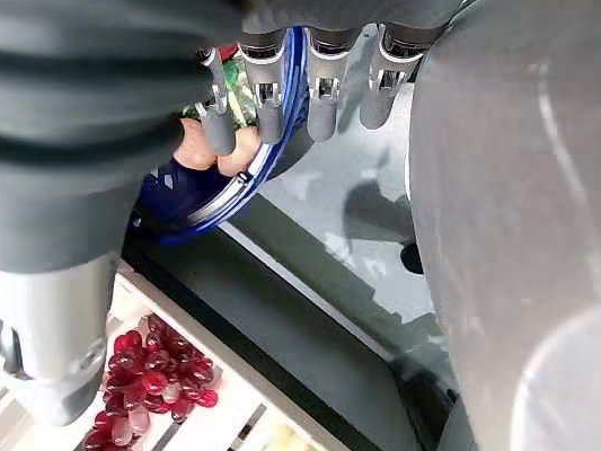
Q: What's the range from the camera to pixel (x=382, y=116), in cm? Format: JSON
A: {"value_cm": 17.6}
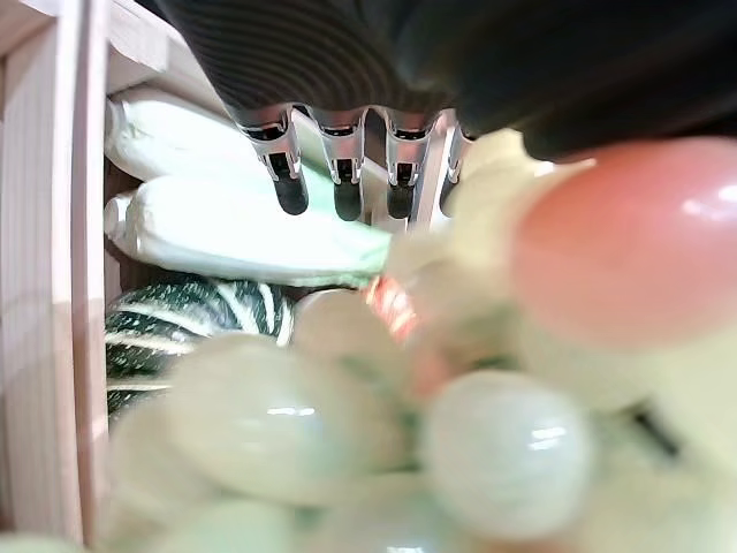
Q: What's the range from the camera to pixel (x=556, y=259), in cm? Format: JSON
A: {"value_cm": 6.3}
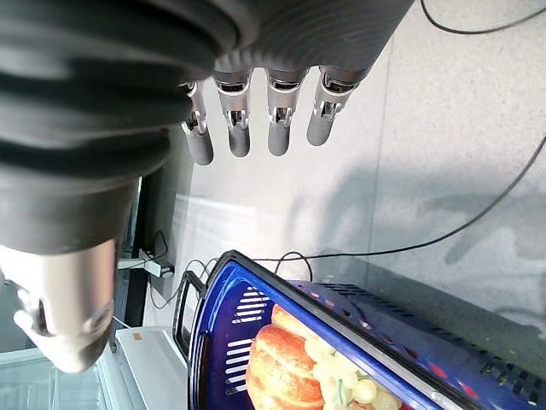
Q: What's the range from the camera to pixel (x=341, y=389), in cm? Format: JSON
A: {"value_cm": 31.8}
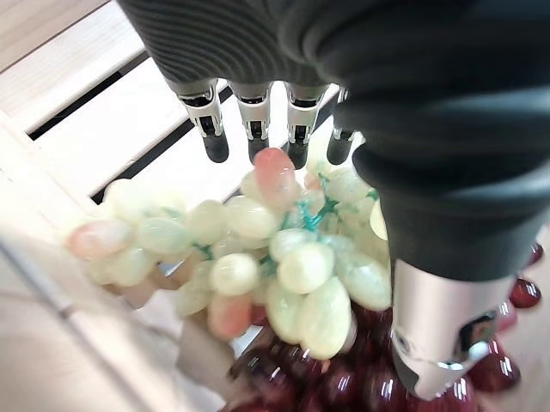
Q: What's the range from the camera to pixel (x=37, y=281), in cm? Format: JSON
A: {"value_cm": 10.2}
